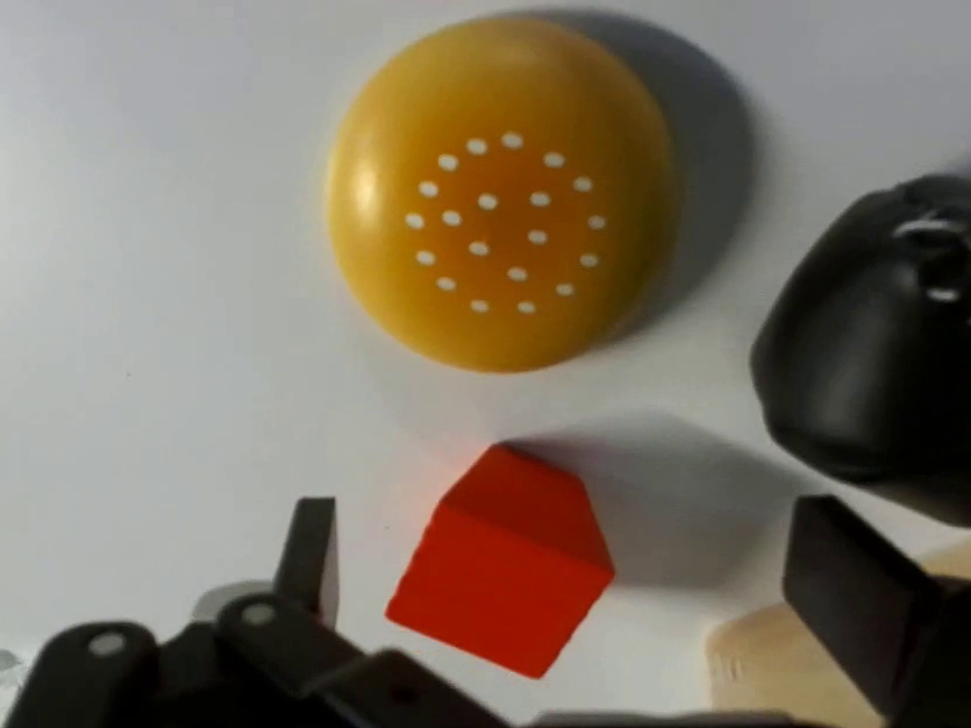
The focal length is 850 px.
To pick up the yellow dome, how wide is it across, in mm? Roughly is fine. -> 67 millimetres
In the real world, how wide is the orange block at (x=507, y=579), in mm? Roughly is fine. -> 38 millimetres
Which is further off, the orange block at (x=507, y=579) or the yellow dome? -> the orange block
